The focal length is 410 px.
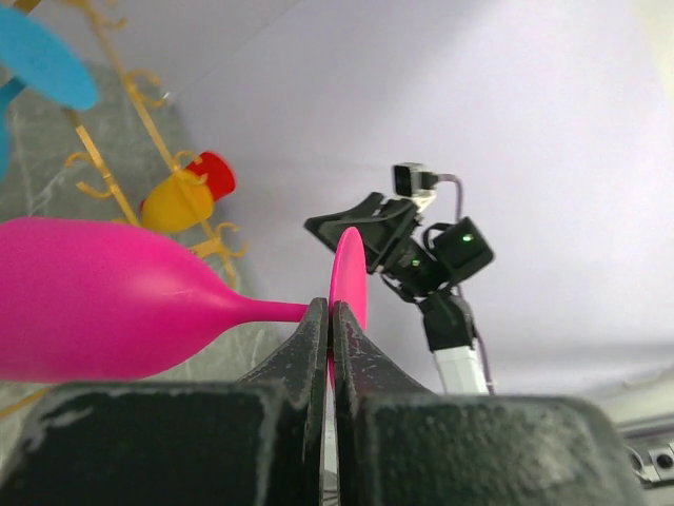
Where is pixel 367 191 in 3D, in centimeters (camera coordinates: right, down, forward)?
(6.5, -13.4, 85.8)

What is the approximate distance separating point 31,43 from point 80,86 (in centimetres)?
3.4

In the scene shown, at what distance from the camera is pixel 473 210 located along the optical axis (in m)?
0.797

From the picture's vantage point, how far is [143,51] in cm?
81.8

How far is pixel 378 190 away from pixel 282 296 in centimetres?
33.4

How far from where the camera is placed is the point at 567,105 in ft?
2.341

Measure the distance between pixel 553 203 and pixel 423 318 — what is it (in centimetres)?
40.0

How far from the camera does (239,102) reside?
926mm

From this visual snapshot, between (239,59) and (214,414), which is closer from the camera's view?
(214,414)

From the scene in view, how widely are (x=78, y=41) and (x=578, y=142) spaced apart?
2.983 ft

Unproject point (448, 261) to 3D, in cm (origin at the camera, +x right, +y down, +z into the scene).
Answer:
(14.7, 0.8, 53.9)

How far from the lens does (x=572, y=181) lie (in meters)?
0.734

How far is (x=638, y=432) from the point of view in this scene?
0.723 m

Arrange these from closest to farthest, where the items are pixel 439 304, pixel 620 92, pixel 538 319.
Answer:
1. pixel 439 304
2. pixel 620 92
3. pixel 538 319

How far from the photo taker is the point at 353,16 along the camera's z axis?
0.809 m

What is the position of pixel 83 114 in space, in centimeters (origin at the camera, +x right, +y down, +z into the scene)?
(-44.5, -25.0, 71.9)

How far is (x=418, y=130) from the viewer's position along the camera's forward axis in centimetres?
80.3

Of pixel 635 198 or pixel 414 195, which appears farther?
pixel 635 198

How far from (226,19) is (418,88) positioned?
1.335ft

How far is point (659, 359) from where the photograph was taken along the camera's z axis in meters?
0.745

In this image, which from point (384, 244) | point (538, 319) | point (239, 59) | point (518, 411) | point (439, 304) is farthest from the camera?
point (239, 59)

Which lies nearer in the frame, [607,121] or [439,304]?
[439,304]

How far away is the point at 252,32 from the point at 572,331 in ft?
2.937
